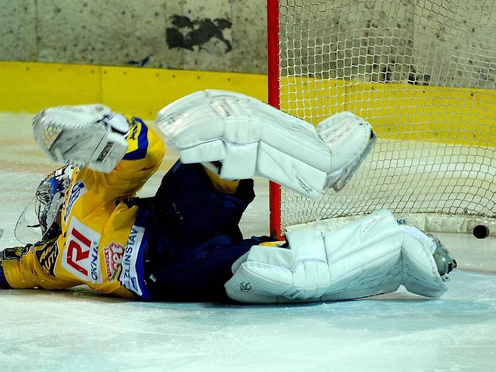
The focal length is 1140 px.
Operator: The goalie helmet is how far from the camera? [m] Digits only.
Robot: 4.49
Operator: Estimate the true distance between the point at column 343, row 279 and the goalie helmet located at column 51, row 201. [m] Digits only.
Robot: 1.23
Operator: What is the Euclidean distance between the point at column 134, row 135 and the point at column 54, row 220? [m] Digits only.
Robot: 0.63
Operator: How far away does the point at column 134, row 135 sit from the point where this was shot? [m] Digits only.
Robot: 4.07
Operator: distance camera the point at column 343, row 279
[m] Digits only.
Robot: 4.02
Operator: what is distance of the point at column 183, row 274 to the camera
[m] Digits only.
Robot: 4.11
